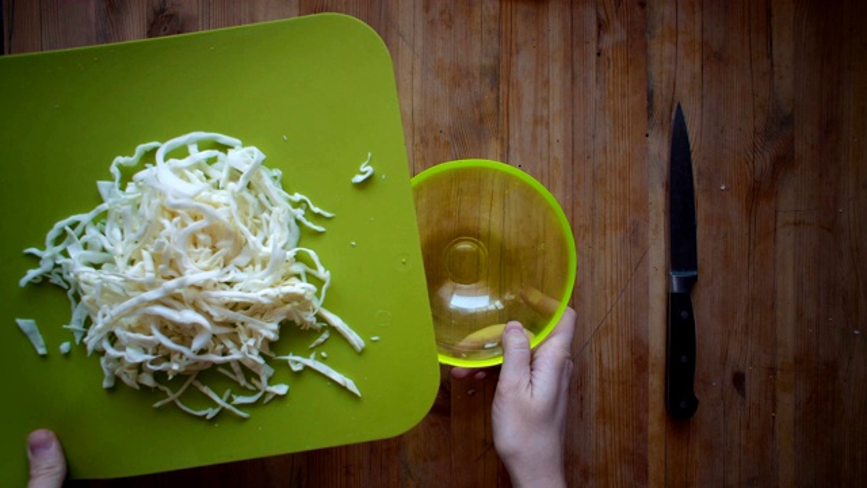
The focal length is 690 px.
Q1. How wide should I open the fingers to get around the transparent plastic bowl?
A1. 183 millimeters

Q2. Estimate the actual length of the black knife handle.
A2. 113 millimeters

Q3. need width of the black knife handle
A3. 25 millimeters

